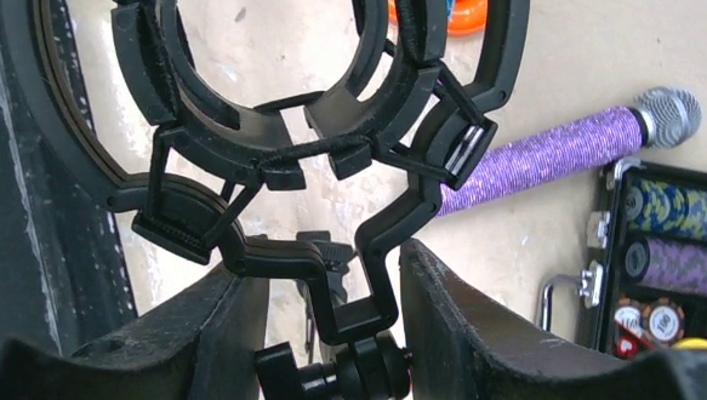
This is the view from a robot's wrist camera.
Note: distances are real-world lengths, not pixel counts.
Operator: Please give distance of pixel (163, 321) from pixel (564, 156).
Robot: 38.4 cm
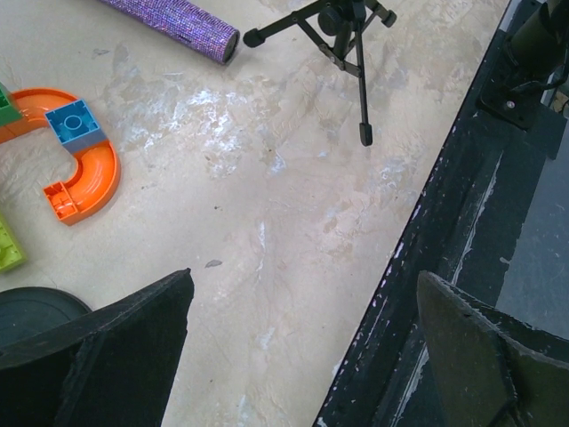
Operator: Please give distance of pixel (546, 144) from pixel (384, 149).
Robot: 19.9 cm
